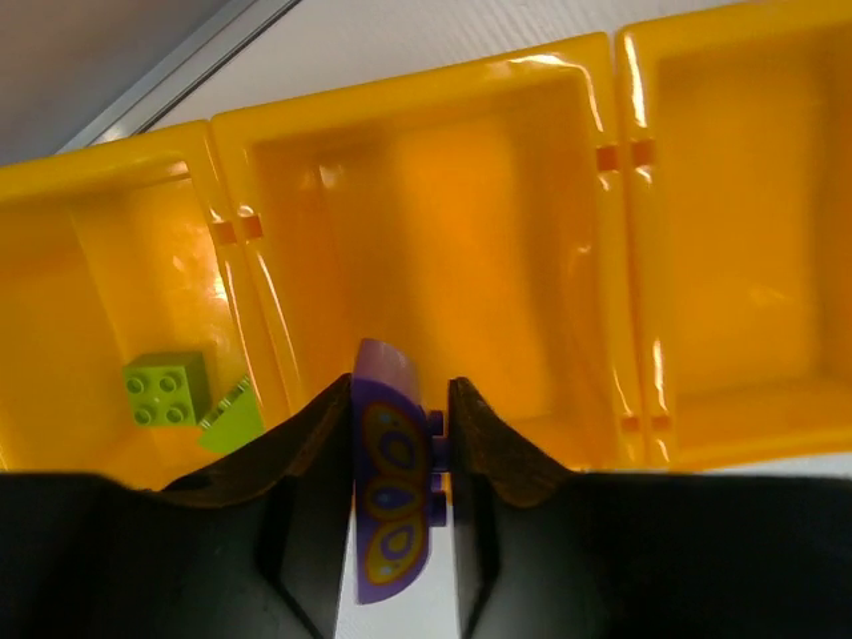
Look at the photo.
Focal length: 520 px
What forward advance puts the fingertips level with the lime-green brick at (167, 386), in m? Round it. 0.05 meters.
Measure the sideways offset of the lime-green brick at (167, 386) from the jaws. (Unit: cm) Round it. Left by 11 centimeters.
